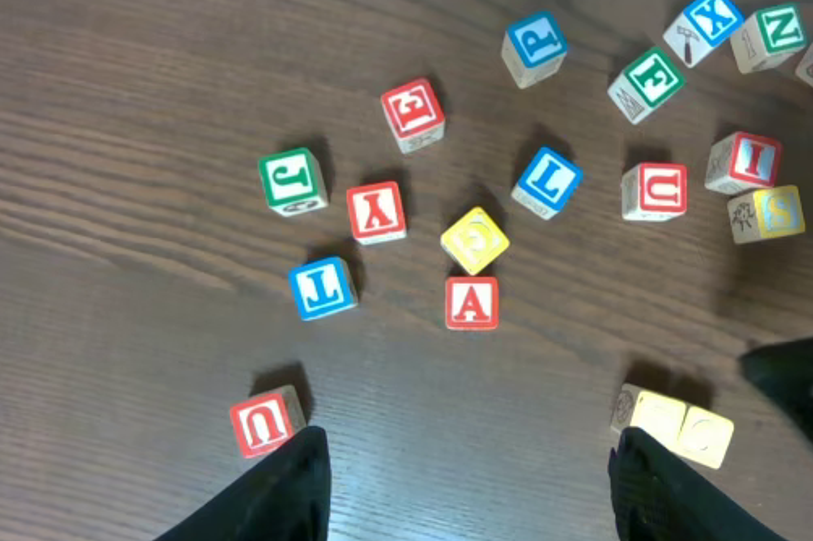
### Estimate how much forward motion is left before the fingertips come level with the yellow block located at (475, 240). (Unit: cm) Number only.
21.5

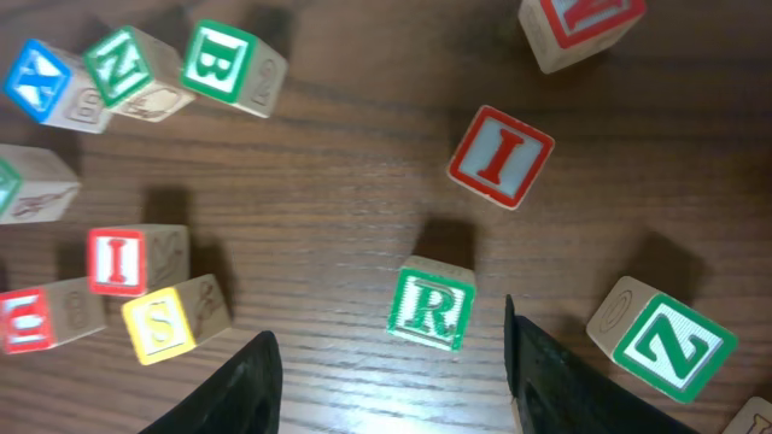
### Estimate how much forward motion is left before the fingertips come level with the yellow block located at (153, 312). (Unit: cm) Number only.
6.8

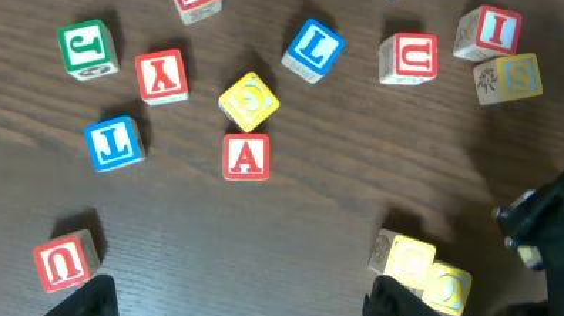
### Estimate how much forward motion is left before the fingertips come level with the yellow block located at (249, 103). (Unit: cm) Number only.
21.5

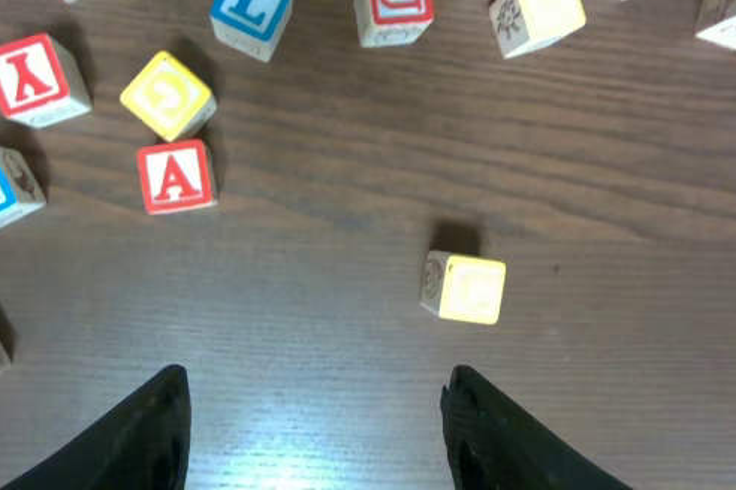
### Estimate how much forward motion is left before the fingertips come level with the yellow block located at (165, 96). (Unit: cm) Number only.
14.9

